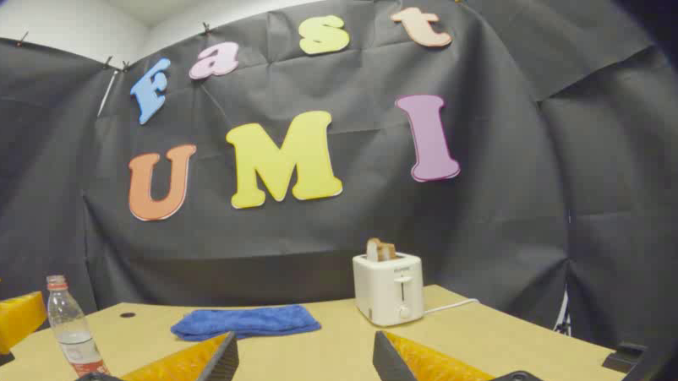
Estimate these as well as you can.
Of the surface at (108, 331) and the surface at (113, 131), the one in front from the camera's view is the surface at (108, 331).
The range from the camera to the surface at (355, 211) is 27.5 in.
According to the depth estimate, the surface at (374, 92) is 27.5 in from the camera.
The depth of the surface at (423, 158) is 26.7 in.
